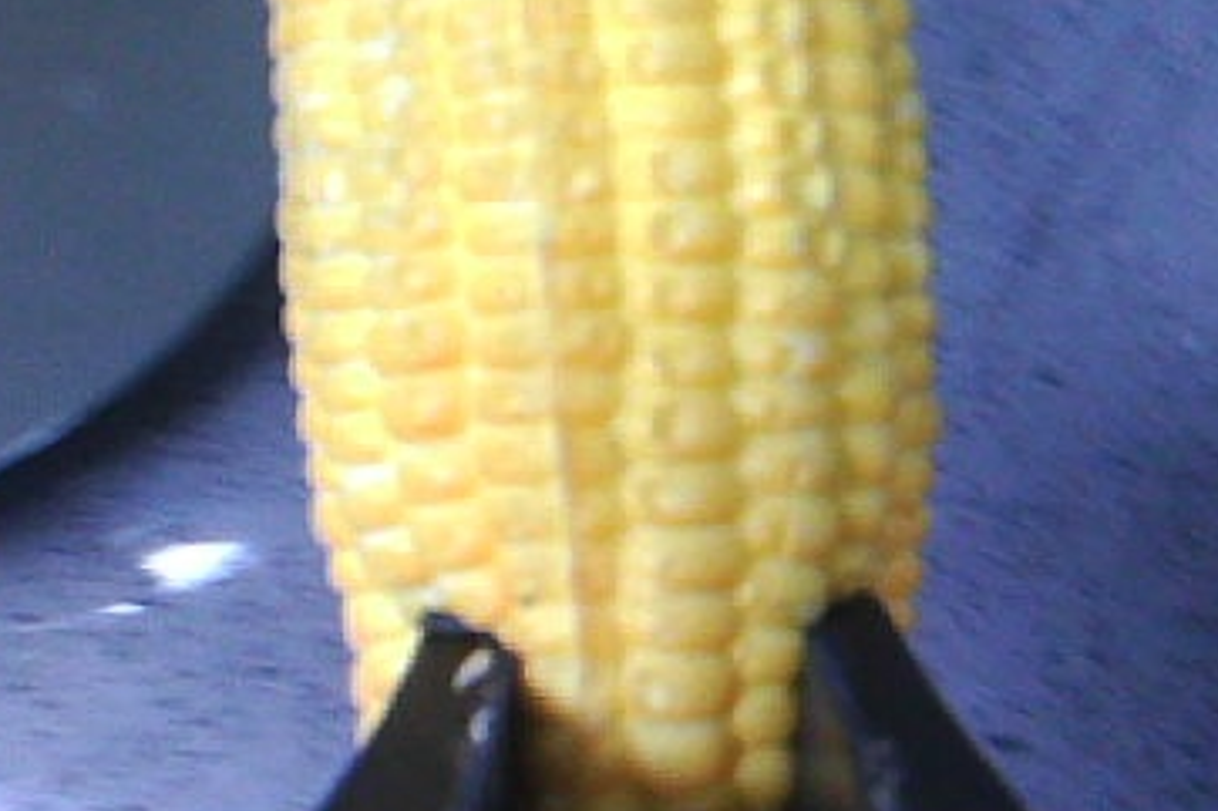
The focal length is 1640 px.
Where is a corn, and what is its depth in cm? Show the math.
Pixel: (603, 217)
Opposite edges: (287, 316), (926, 291)
Apparent span = sqrt((926 - 287)**2 + (316 - 291)**2) = 639 px
Actual span ~ 4.5 cm
Depth = focal length * actual span / apparent span = 1640 * 4.5 / 639 = 11.5 cm
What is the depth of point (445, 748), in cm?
9.2
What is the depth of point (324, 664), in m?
0.306
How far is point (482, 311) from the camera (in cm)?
10.5
